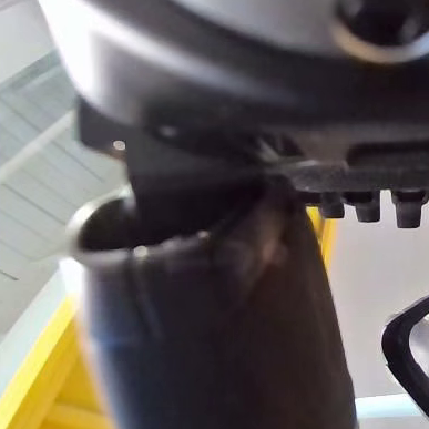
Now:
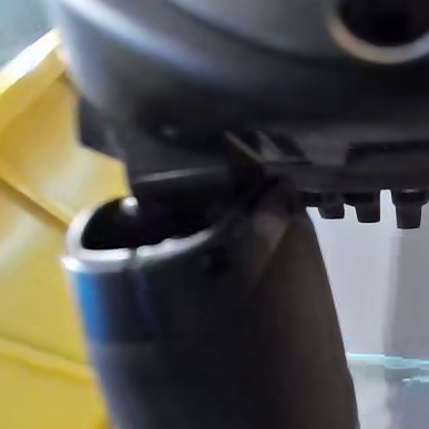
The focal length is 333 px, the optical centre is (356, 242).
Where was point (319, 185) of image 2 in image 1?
on the gripper
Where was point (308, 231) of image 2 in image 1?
on the gripper
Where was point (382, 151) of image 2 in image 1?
on the gripper
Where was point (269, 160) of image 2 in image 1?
on the gripper
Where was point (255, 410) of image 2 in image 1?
on the gripper
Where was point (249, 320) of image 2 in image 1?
on the gripper
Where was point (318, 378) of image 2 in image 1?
on the gripper
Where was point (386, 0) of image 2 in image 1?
on the gripper
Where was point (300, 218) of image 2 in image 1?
on the gripper
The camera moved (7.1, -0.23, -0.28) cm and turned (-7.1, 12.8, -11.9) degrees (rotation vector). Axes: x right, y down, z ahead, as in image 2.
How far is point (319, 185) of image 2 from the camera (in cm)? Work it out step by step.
In image 1: it moves with the camera, so can't triangulate
Depth by eye ≈ 7.4 cm
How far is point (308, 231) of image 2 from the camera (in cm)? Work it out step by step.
In image 1: it moves with the camera, so can't triangulate
Depth by eye ≈ 6.3 cm
